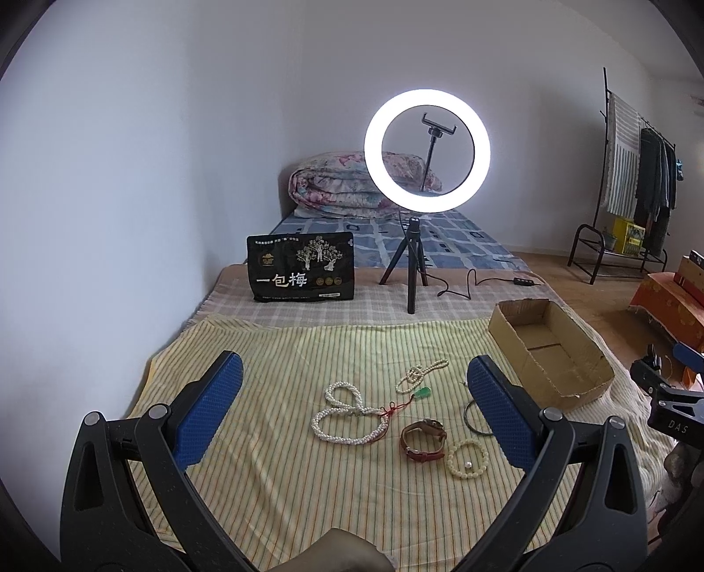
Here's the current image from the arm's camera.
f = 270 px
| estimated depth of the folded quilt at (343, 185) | 124.2 cm. |
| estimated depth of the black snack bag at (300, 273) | 58.7 cm. |
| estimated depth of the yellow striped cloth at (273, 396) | 36.0 cm. |
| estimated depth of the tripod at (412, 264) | 58.6 cm. |
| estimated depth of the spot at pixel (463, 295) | 63.8 cm. |
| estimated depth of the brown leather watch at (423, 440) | 30.3 cm. |
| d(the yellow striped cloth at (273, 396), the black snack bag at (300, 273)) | 29.3 cm. |
